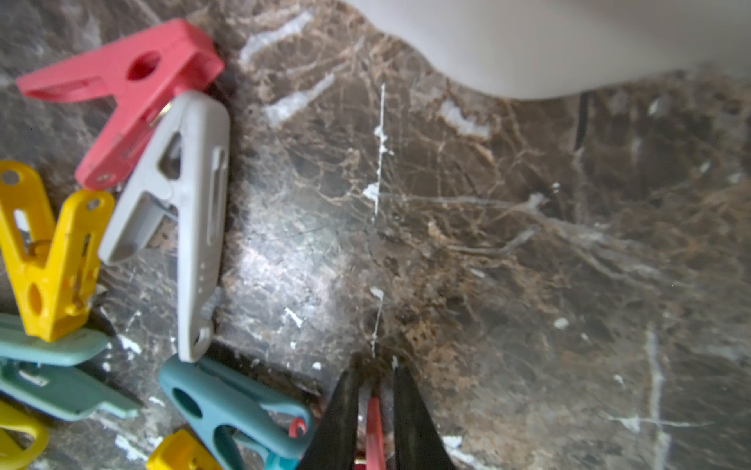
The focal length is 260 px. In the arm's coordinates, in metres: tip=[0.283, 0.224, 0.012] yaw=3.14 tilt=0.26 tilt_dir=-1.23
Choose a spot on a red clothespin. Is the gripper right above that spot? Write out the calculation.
Red clothespin: pixel (374, 431)
Where the gripper would land: (376, 378)
Error right in the image ≈ 0.000 m
Error up in the image ≈ -0.016 m
Image right, in the arm's axes = (cos(yaw), sin(yaw)) = (cos(3.14), sin(3.14)) = (-1.000, 0.002)
Image up, in the arm's axes = (-sin(yaw), cos(yaw)) = (-0.002, -1.000)
Move = error right × image right + error up × image up = 0.000 × (-1.000, 0.002) + (-0.016) × (-0.002, -1.000) = (0.000, 0.016) m
Target = tip + move = (0.283, 0.224) + (0.000, 0.016) = (0.283, 0.240) m
Length of the move = √(0.000² + 0.016²) = 0.016 m
Lined up (within 0.02 m)? 0.016 < 0.02, so yes
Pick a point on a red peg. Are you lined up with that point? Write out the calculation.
Red peg: pixel (121, 93)
Where the gripper would land: (376, 378)
Error right in the image ≈ -0.068 m
Error up in the image ≈ 0.088 m
Image right, in the arm's axes = (cos(yaw), sin(yaw)) = (cos(3.14), sin(3.14)) = (-1.000, 0.002)
Image up, in the arm's axes = (-sin(yaw), cos(yaw)) = (-0.002, -1.000)
Move = error right × image right + error up × image up = -0.068 × (-1.000, 0.002) + 0.088 × (-0.002, -1.000) = (0.068, -0.088) m
Target = tip + move = (0.283, 0.224) + (0.068, -0.088) = (0.351, 0.136) m
Length of the move = √(0.068² + (-0.088)²) = 0.111 m
Lined up (within 0.02 m)? 0.111 ≥ 0.02, so no
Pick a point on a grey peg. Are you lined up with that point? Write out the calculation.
Grey peg: pixel (191, 212)
Where the gripper would land: (376, 378)
Error right in the image ≈ -0.051 m
Error up in the image ≈ 0.059 m
Image right, in the arm's axes = (cos(yaw), sin(yaw)) = (cos(3.14), sin(3.14)) = (-1.000, 0.002)
Image up, in the arm's axes = (-sin(yaw), cos(yaw)) = (-0.002, -1.000)
Move = error right × image right + error up × image up = -0.051 × (-1.000, 0.002) + 0.059 × (-0.002, -1.000) = (0.051, -0.059) m
Target = tip + move = (0.283, 0.224) + (0.051, -0.059) = (0.334, 0.165) m
Length of the move = √(0.051² + (-0.059)²) = 0.078 m
Lined up (within 0.02 m)? 0.078 ≥ 0.02, so no
